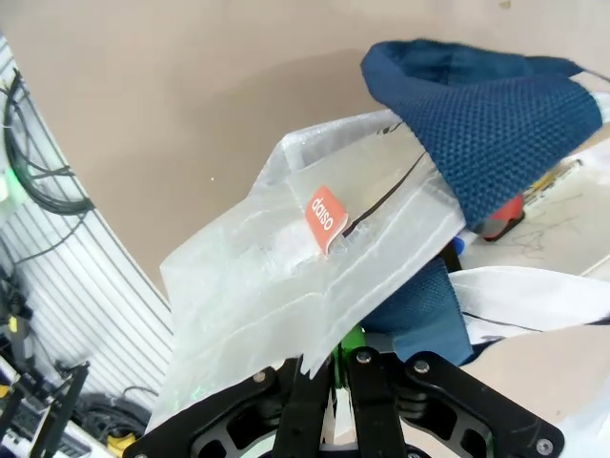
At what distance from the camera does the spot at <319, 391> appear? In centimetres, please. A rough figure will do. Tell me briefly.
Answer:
The camera sees the spot at <319, 391> at a depth of 9 cm.
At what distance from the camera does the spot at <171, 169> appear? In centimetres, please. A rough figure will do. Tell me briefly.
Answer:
The camera sees the spot at <171, 169> at a depth of 27 cm.
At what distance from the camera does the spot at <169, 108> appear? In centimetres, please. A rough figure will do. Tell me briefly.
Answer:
The camera sees the spot at <169, 108> at a depth of 26 cm.
